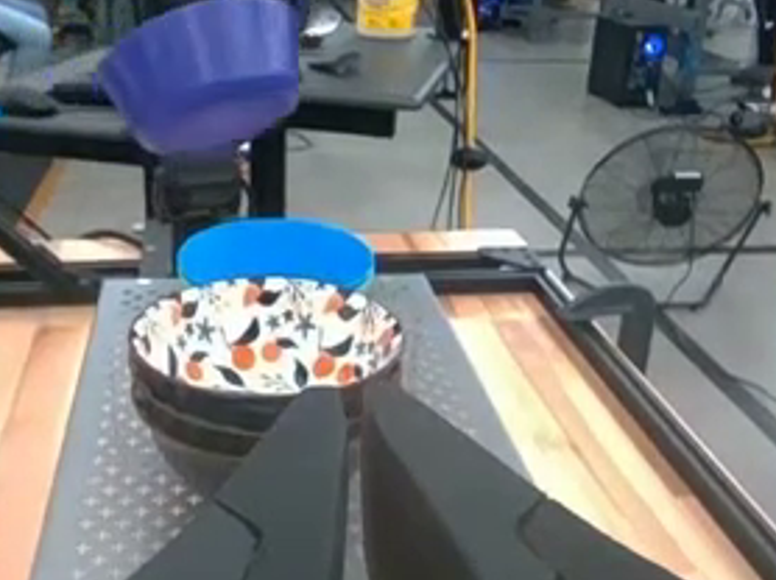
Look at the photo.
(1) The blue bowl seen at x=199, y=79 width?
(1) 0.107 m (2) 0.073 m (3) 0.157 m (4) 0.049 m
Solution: 1
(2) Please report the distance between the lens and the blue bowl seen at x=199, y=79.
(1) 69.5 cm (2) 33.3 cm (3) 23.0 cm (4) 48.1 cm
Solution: 4
